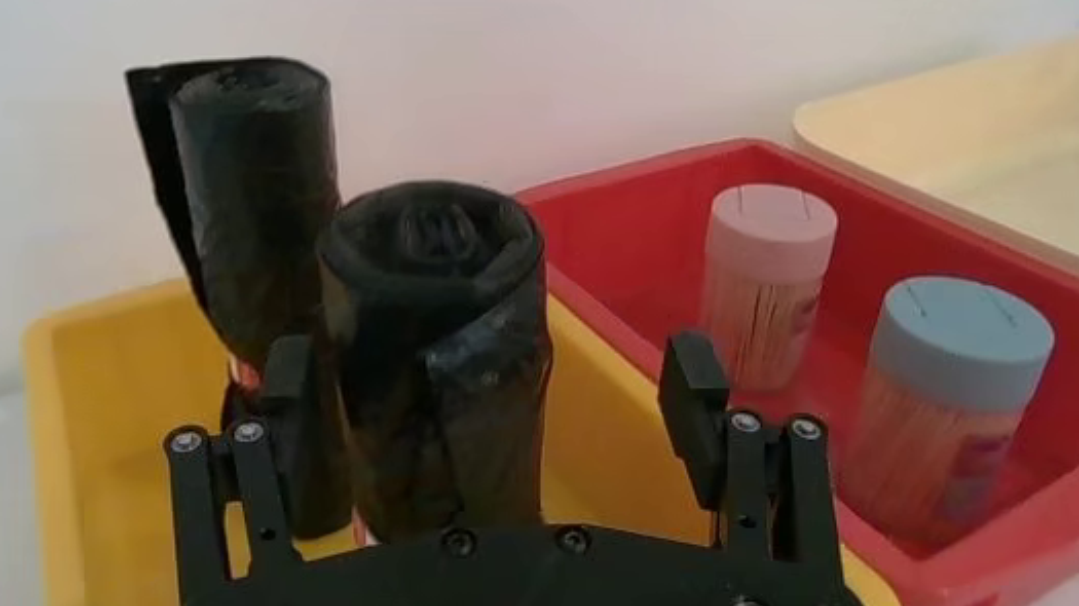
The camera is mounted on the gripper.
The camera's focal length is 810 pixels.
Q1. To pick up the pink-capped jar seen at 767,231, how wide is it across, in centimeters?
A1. Maybe 5.1 centimeters.

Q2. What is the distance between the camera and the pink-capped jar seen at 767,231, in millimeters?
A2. About 353 millimeters from the camera.

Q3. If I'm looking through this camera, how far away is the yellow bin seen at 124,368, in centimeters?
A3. 33.2 centimeters or so.

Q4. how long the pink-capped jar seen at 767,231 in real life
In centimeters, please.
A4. I make the pink-capped jar seen at 767,231 about 9.7 centimeters.

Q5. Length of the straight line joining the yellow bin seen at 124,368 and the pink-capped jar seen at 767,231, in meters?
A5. Roughly 0.279 meters.

